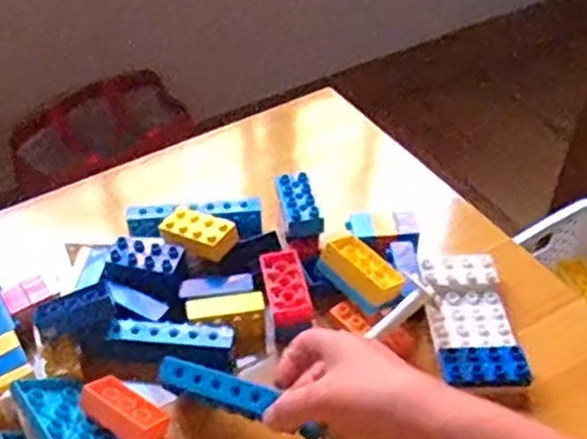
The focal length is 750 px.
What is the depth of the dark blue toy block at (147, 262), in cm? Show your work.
Endpoints: (108, 253), (187, 269)
Real span ≈ 6.9 cm
Apparent span = √((187 − 108)² + (269 − 253)²) = 81 px
Distance = focal length × real span / apparent span = 750 × 6.9 / 81 = 63.9 cm
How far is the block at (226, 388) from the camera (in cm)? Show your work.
Endpoints: (158, 368), (271, 406)
Real span ≈ 8.8 cm
Apparent span = √((271 − 158)² + (406 − 368)²) = 119 px
Distance = focal length × real span / apparent span = 750 × 8.8 / 119 = 55.5 cm
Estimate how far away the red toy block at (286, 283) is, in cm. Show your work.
Endpoints: (277, 251), (295, 325)
Real span ≈ 6.3 cm
Apparent span = √((295 − 277)² + (325 − 251)²) = 76 px
Distance = focal length × real span / apparent span = 750 × 6.3 / 76 = 62.2 cm
